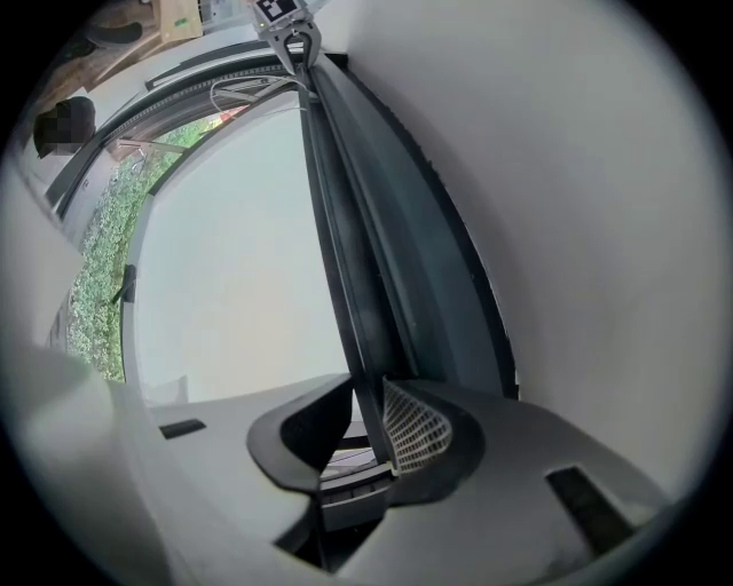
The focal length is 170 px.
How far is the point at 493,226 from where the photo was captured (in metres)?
0.138

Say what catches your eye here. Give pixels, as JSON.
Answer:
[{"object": "bar", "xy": [338, 252]}]

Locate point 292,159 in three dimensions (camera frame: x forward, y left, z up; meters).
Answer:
(0.301, 0.160, 0.274)

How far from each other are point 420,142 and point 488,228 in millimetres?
152

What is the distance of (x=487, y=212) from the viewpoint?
0.458ft

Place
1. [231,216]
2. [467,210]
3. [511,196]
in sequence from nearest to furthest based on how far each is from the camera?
1. [511,196]
2. [467,210]
3. [231,216]

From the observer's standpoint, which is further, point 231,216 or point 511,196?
point 231,216

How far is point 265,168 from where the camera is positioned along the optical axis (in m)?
0.305

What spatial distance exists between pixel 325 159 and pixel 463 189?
0.470ft

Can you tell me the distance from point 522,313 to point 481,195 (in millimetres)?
118

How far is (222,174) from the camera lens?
1.034 feet

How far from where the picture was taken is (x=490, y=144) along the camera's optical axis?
0.109 metres

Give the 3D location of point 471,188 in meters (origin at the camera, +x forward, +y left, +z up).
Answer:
(0.148, -0.106, 0.103)

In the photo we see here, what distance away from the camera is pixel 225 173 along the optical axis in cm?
31.5

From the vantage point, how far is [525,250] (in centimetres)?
11.4

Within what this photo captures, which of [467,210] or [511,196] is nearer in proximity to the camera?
[511,196]

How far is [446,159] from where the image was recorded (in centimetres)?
16.4

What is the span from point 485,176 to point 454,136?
0.063 metres
